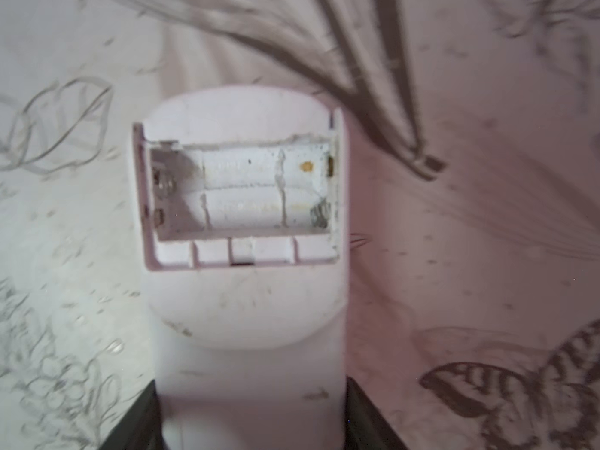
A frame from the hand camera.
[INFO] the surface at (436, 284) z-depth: 13 centimetres
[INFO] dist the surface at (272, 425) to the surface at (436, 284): 8 centimetres
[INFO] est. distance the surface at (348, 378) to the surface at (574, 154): 12 centimetres
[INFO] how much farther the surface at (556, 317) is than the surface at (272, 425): 6 centimetres
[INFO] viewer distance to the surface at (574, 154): 13 centimetres
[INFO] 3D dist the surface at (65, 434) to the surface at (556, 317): 21 centimetres
